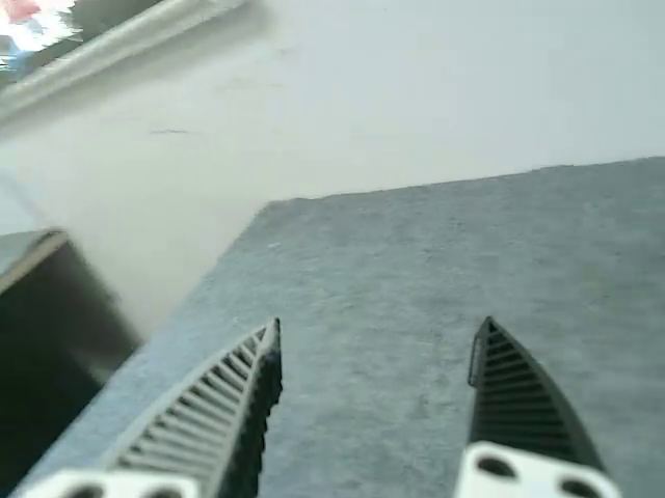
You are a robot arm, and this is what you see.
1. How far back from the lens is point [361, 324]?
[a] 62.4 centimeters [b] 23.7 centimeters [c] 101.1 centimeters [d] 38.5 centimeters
[d]
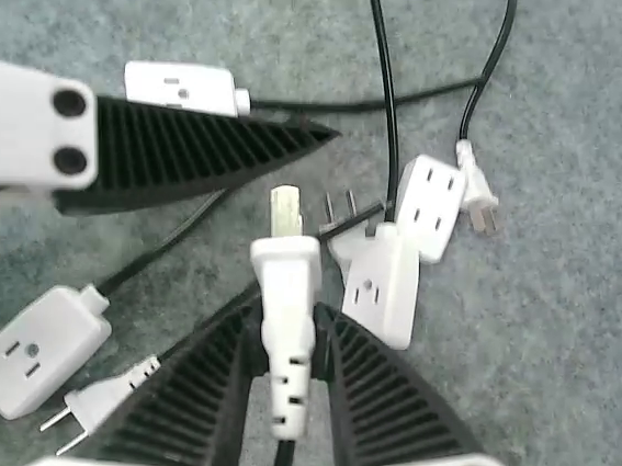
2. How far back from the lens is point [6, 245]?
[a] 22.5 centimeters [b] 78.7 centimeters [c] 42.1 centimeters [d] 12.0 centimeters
[a]
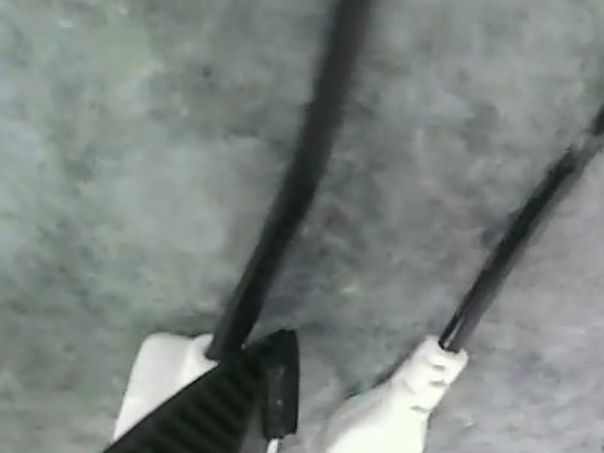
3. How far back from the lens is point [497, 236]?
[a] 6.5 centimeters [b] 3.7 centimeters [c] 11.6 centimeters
[c]
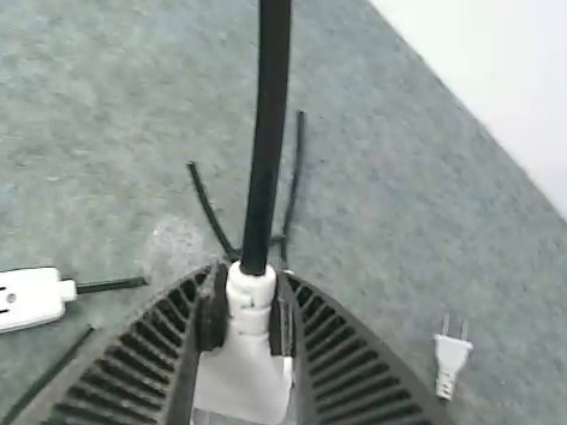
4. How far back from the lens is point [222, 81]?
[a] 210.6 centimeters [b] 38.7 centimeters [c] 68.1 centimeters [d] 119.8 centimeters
[b]
